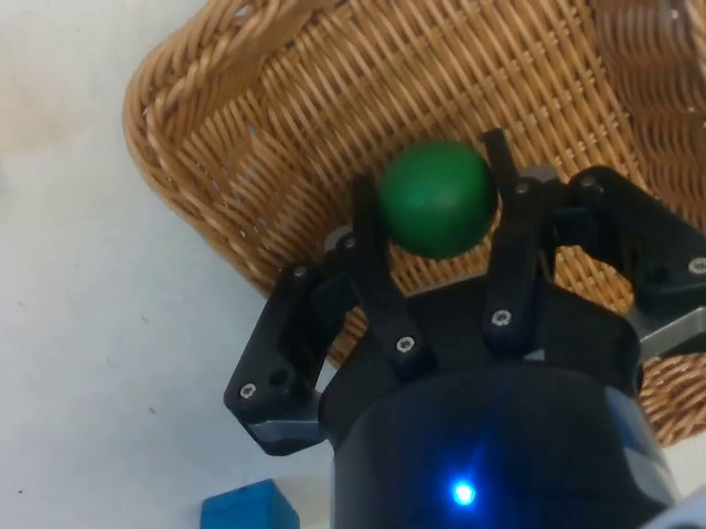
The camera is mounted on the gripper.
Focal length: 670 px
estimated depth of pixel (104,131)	28cm.
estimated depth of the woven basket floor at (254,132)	27cm.
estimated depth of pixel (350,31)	26cm.
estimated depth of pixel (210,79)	23cm.
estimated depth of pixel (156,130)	22cm.
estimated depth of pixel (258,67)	26cm.
